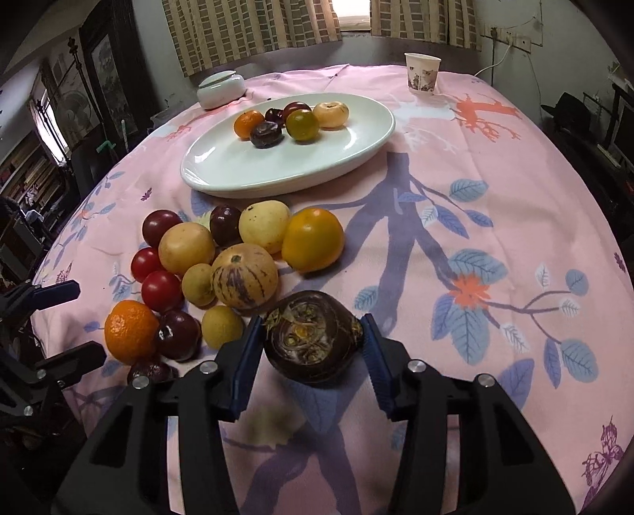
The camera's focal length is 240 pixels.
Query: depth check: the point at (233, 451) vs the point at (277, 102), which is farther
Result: the point at (277, 102)
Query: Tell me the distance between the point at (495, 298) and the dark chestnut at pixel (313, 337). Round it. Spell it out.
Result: four inches
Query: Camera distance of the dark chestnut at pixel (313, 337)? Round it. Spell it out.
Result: four inches
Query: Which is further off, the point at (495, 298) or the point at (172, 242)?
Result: the point at (172, 242)
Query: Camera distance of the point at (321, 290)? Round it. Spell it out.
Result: six inches
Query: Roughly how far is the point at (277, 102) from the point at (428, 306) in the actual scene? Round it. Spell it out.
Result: fourteen inches
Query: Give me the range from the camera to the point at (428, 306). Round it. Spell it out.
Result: five inches
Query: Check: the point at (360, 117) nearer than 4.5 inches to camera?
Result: no
